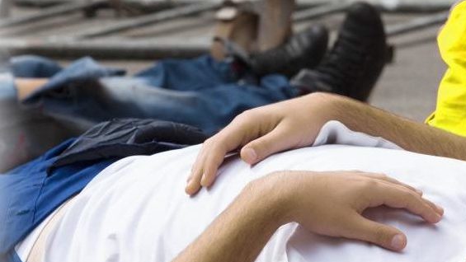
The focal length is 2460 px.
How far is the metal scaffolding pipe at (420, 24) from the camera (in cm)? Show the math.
Edges: (385, 32), (447, 16)
Actual span ≈ 28.1 cm
Span in the image = sqrt((447 - 385)^2 + (32 - 16)^2) = 64 px
Depth = focal length * actual span / span in the image = 2460 * 28.1 / 64 = 1080.1 cm
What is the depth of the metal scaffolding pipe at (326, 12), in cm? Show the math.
Edges: (292, 19), (353, 3)
Actual span ≈ 29.3 cm
Span in the image = sqrt((353 - 292)^2 + (19 - 3)^2) = 63 px
Depth = focal length * actual span / span in the image = 2460 * 29.3 / 63 = 1144.1 cm
